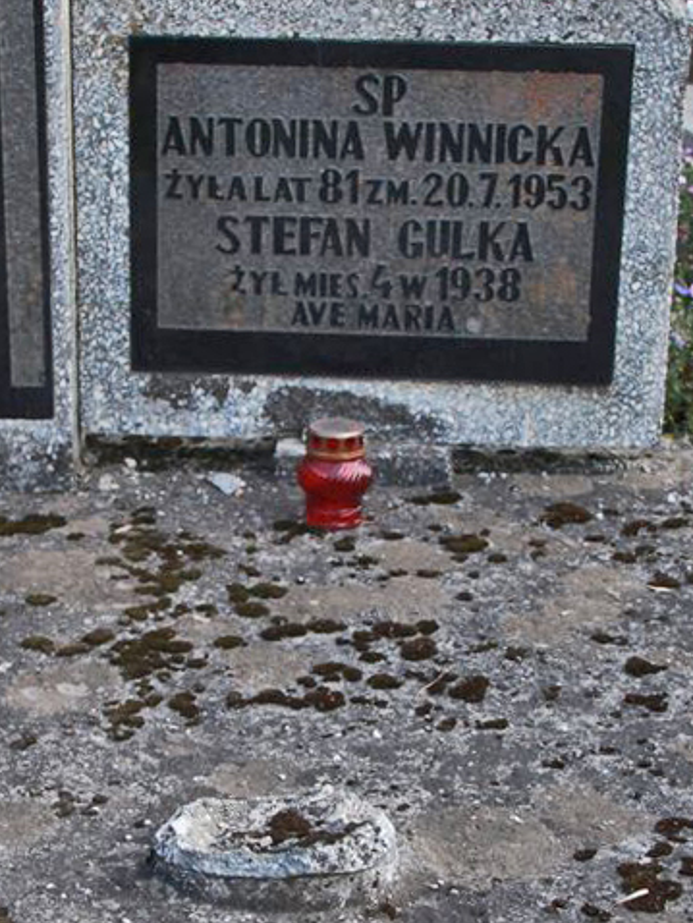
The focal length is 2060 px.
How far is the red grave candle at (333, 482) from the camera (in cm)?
354.7
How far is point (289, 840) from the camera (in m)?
2.53
